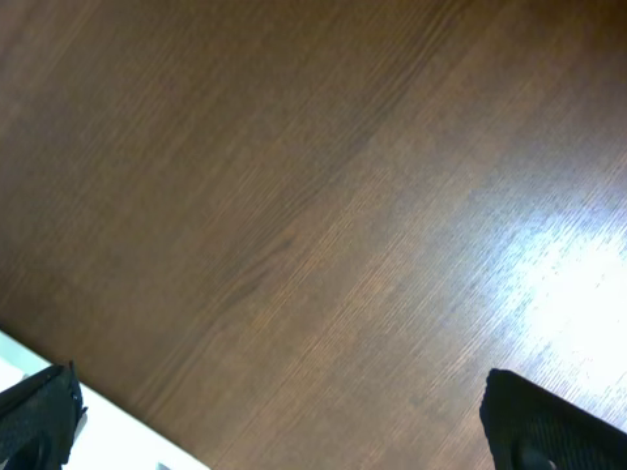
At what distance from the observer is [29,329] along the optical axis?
37.0cm

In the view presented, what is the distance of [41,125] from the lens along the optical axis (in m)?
0.368

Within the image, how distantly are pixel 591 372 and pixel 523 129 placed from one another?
0.735ft

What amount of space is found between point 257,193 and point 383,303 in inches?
5.86

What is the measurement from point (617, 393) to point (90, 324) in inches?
18.79

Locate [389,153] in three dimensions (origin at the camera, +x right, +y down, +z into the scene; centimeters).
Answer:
(6.7, -7.2, 38.3)

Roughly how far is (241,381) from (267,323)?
5.9cm

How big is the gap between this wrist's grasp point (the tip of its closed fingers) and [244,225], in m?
0.292

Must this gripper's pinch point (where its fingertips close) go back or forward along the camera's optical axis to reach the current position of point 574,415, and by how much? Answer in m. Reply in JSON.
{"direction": "back", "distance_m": 0.021}

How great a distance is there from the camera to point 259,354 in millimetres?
381

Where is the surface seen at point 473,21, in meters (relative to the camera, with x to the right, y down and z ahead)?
(0.140, -0.189, 0.385)

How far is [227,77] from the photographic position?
37.6 centimetres

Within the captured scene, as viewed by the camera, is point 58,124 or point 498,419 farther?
point 58,124

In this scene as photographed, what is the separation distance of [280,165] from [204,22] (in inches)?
5.77

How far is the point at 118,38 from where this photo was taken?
37.0 centimetres

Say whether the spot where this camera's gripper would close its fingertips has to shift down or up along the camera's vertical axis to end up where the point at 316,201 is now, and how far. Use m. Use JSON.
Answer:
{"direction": "up", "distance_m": 0.064}

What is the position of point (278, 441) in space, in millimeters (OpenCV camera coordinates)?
(-32, 188, 384)

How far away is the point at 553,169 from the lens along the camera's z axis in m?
0.390

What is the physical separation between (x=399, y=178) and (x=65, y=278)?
12.47 inches

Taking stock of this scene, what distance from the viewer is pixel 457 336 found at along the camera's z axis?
38.9cm

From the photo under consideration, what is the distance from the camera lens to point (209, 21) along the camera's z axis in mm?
374

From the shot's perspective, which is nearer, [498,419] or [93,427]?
[498,419]

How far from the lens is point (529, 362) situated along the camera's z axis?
1.290 feet

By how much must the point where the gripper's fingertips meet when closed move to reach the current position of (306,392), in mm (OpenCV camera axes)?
(1, 108, 289)
